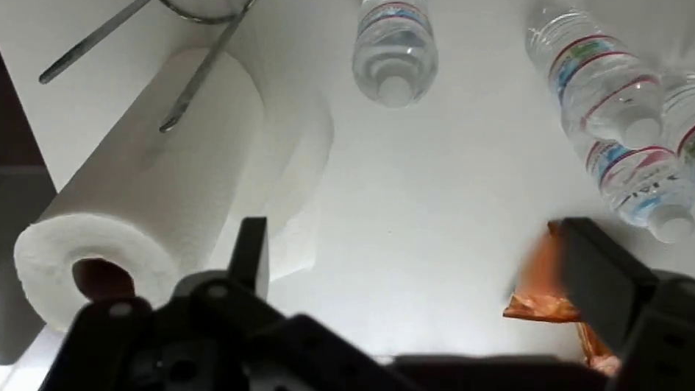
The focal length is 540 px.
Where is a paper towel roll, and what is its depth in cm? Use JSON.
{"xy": [135, 216], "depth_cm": 33.4}
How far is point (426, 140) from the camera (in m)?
0.602
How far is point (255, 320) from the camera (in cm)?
10.4
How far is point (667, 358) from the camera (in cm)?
8.7
